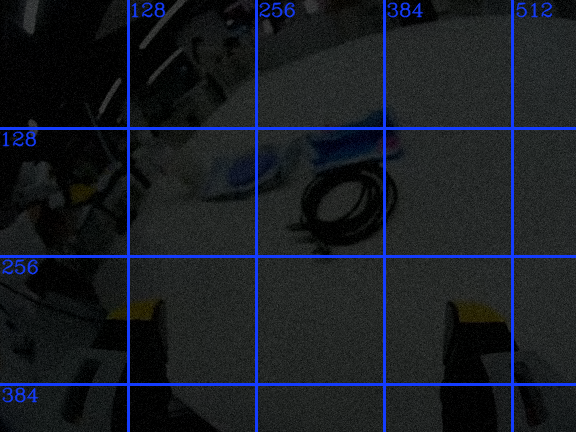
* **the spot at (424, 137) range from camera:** 26.9 cm
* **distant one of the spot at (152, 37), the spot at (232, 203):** The spot at (152, 37)
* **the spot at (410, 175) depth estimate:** 24.7 cm
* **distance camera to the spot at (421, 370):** 12.9 cm
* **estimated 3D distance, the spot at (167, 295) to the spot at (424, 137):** 43.4 cm
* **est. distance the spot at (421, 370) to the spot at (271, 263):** 19.1 cm
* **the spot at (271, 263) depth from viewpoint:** 27.2 cm
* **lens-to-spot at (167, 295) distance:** 33.2 cm
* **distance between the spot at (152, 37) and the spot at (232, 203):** 529.3 cm
